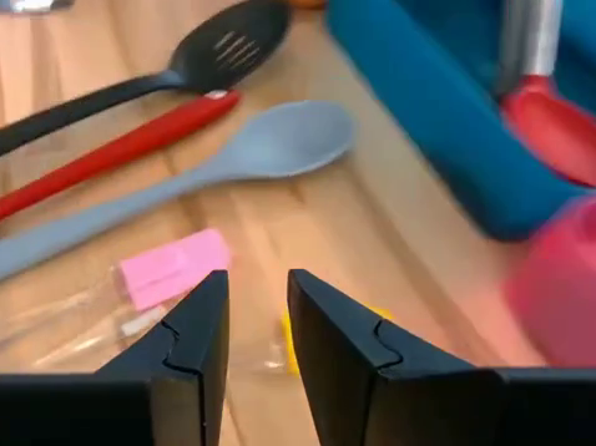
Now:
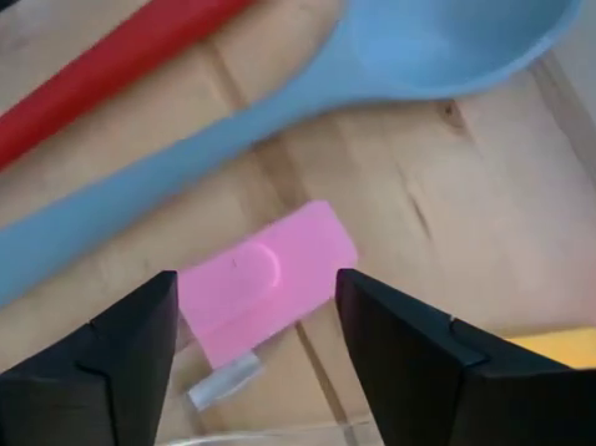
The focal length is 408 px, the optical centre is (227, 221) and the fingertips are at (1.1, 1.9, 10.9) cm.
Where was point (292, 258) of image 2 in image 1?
[192, 256]
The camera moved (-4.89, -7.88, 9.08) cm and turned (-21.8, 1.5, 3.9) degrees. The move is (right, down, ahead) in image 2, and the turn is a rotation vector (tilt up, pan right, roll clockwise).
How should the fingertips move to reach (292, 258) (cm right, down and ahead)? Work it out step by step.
In image 1: (192, 256)
Lens distortion: small
Without the rotation = (192, 256) rotated by (21.8, -1.5, -3.9) degrees = (177, 100)
Parallax in y = 100 − 258 = -158 px
Pixels from centre = 100 − 221 = -121 px
Depth = (focal length × move down − pixels from centre × move ahead) / parallax = (408 × (-7.88) − (-121) × 9.08) / (-158) = (-3215.04 − (-1098.68)) / (-158) = -2116.36 / (-158) = 13.4 cm
Right of the camera = (x − centre x) × depth / focal length = (292 − 227) × 13.4 / 408 = 2.1 cm
Down from the camera = (y − centre y) × depth / focal length = (258 − 221) × 13.4 / 408 = 1.2 cm
Offset = (right, down, depth) − fingertips = (2.1, 1.2, 13.4) − (1.1, 1.9, 10.9) = (1.0, -0.7, 2.5) cm
Between the fingers? no
